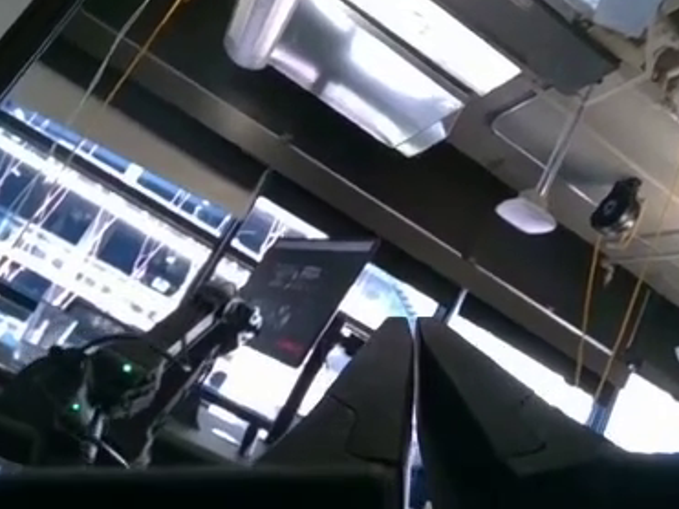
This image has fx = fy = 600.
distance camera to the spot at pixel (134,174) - 3.48 meters
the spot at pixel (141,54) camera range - 3.50 meters
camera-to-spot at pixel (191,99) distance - 3.53 meters
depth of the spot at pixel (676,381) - 4.20 meters
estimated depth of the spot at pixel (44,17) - 0.73 meters
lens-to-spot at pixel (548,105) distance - 3.24 meters
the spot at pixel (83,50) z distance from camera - 3.47 meters
